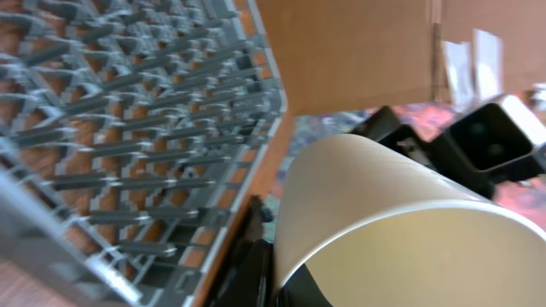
The picture puts pixel column 349, row 260 at a depth of 0.130 metres.
Seen from the camera, of pixel column 40, row 141 and pixel column 171, row 192 the further one is pixel column 171, row 192.
From the camera's viewpoint, the closer of pixel column 128, row 165 and pixel column 212, row 151 is pixel column 128, row 165.
In camera coordinates, pixel column 254, row 49 has a depth of 0.571 metres.
